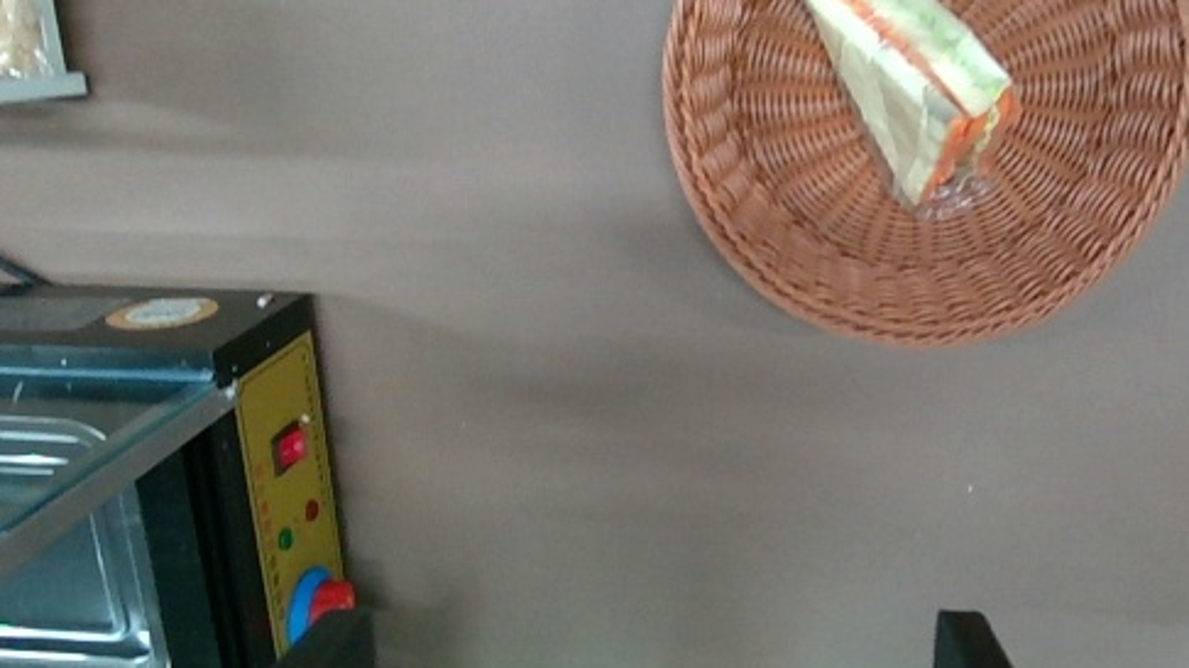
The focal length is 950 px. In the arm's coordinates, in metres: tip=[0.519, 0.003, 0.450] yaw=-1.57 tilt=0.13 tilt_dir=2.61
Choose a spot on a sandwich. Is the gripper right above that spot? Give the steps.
Sandwich: pixel (906, 72)
Where the gripper would land: (756, 214)
Gap right in the image ≈ 0.077 m
Gap up in the image ≈ 0.083 m
Image right, in the arm's axes = (cos(yaw), sin(yaw)) = (cos(-1.57), sin(-1.57)) = (0.001, -1.000)
Image up, in the arm's axes = (-sin(yaw), cos(yaw)) = (1.000, 0.001)
Move = gap right × image right + gap up × image up = 0.077 × (0.001, -1.000) + 0.083 × (1.000, 0.001) = (0.083, -0.077) m
Target = tip + move = (0.519, 0.003) + (0.083, -0.077) = (0.602, -0.074) m
Length of the move = √(0.083² + (-0.077)²) = 0.113 m
Lined up (within 0.02 m)? 0.113 ≥ 0.02, so no
